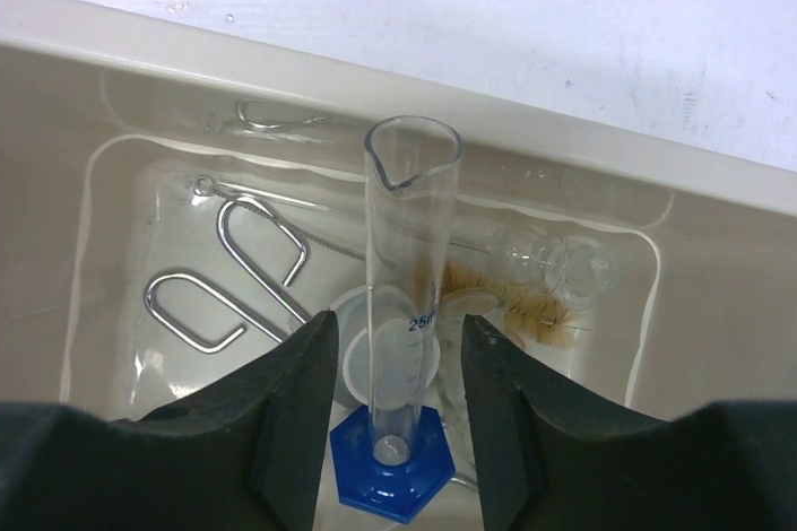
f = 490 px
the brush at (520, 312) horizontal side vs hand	Right.
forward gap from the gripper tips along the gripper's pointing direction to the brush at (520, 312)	0.064 meters.
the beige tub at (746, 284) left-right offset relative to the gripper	Right by 0.137 meters.
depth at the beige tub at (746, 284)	0.192 meters.
